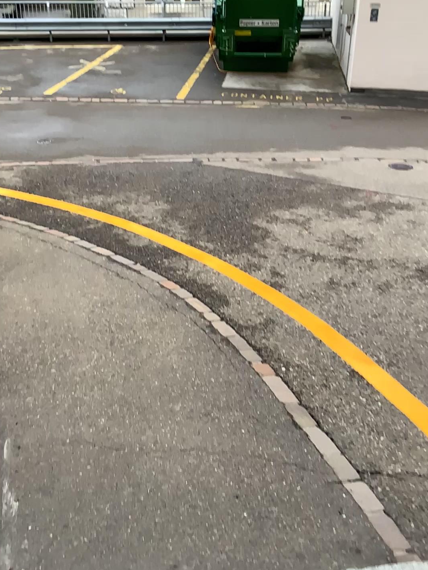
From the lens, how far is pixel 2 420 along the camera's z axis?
3.29 m

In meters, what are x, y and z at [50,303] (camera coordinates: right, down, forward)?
(-1.14, 0.13, 4.47)

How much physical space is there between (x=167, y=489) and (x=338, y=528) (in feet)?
2.51

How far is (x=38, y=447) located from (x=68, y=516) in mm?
472

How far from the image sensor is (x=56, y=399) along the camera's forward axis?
3.51 metres

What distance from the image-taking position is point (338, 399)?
361cm

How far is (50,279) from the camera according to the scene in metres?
4.79

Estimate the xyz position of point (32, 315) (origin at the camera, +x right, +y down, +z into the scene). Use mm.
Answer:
(-1220, 206, 4310)

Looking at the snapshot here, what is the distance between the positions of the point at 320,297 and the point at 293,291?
0.20 meters

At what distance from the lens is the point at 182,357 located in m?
3.94

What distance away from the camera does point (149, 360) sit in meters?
3.90

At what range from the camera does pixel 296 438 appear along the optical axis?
10.8ft

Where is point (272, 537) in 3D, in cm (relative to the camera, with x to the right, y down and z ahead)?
(24, 104, 272)

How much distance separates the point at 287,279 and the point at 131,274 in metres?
1.20

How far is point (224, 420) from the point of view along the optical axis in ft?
11.2

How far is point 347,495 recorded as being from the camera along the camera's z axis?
9.66 feet
